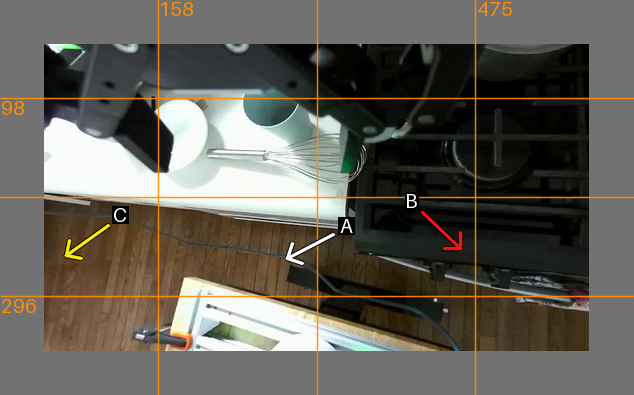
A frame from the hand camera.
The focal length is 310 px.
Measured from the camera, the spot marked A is 144.8 cm away.
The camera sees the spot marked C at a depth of 178.0 cm.
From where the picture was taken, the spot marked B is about 43.7 cm away.
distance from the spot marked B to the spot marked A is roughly 108.5 cm
